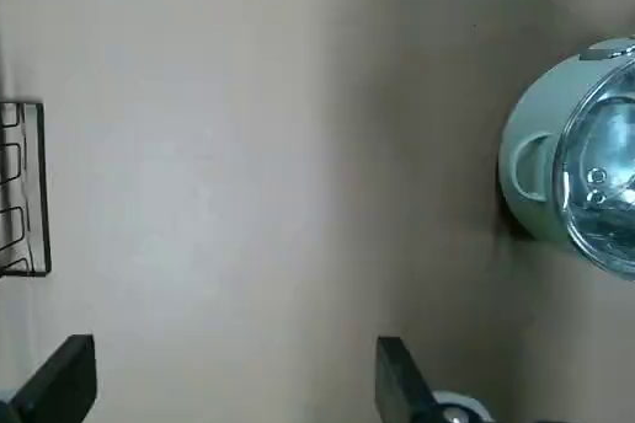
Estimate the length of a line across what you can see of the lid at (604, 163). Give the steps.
True size ≈ 19.4 cm
Opposite edges: (604, 78), (604, 268)
Apparent size = 268 - 78 = 190 px
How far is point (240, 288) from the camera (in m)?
0.638
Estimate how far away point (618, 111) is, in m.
0.544
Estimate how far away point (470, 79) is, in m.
0.585
